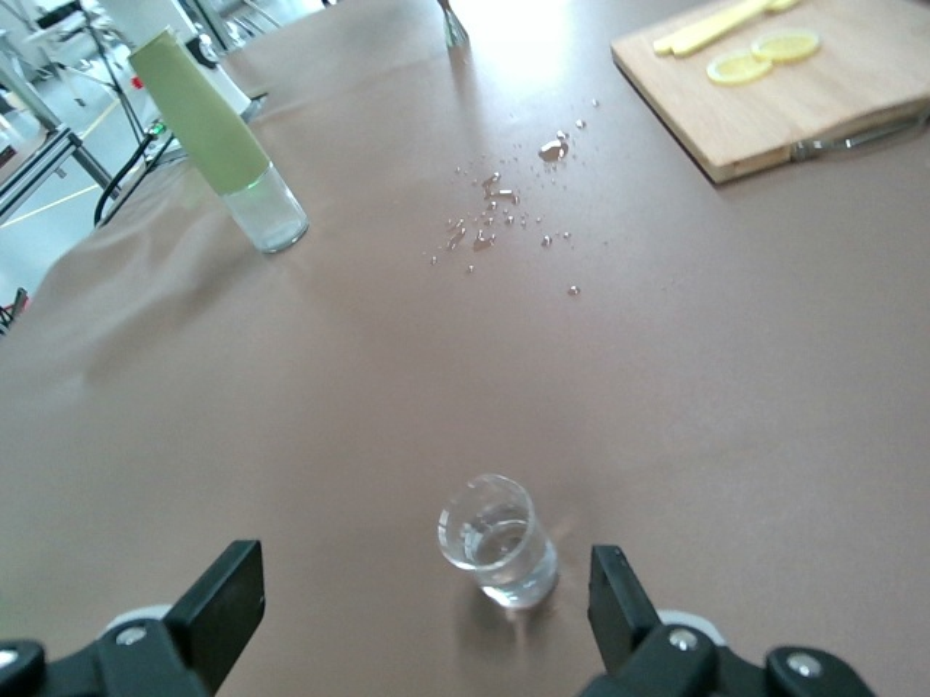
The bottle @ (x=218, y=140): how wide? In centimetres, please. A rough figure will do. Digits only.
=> 7
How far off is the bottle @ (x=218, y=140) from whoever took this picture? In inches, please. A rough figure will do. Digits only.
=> 23
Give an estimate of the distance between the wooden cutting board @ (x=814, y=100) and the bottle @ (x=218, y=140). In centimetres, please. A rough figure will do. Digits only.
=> 56
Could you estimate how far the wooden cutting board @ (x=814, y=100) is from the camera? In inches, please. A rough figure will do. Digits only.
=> 19
